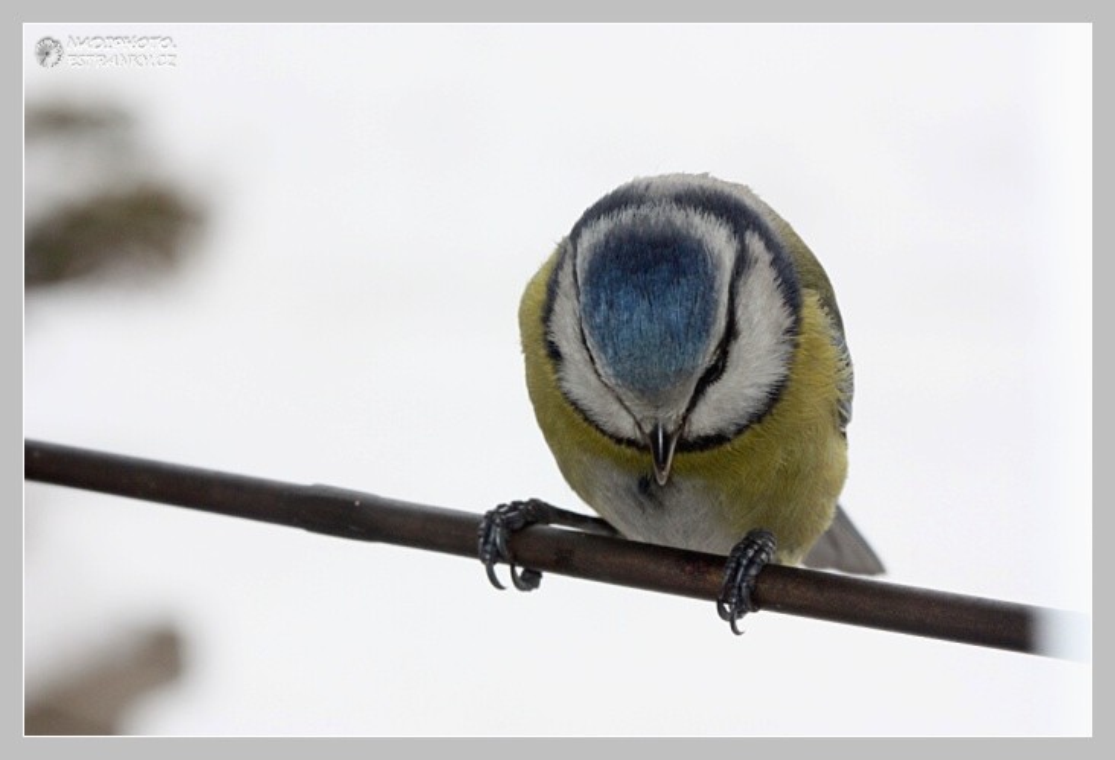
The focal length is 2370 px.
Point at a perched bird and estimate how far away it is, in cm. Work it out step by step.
Position in the image: (690, 384)
Opposite edges: (626, 186), (751, 606)
Apparent size = √((751 − 626)² + (606 − 186)²) = 438 px
Physical size ≈ 5.8 cm
Depth = focal length × physical size ÷ apparent size = 2370 × 5.8 ÷ 438 = 31.4 cm
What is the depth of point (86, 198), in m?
0.318
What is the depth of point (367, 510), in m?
0.300
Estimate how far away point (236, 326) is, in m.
0.374
